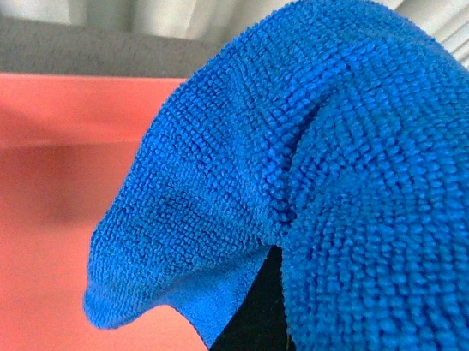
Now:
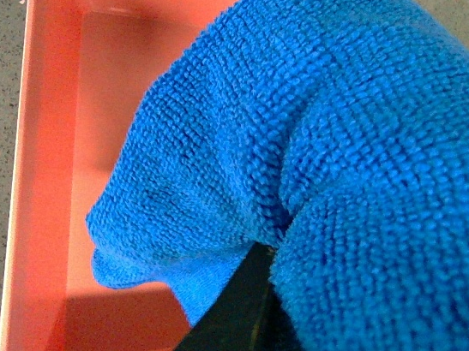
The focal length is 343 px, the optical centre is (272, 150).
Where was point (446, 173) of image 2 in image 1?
moved
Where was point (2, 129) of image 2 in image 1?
out of view
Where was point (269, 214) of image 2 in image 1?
moved
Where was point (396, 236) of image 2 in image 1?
moved
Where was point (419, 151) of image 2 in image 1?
moved
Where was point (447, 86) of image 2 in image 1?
moved
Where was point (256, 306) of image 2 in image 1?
on the gripper
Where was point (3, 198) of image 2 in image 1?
out of view
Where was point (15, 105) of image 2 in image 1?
out of view
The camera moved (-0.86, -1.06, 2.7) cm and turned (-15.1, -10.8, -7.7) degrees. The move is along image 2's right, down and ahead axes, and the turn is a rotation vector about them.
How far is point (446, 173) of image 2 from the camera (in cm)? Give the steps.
Match in image 1: it moved, so can't triangulate
Depth by eye ≈ 6.0 cm
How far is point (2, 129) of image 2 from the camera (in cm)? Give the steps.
Match in image 1: out of view, so can't triangulate
Depth by eye ≈ 25.9 cm
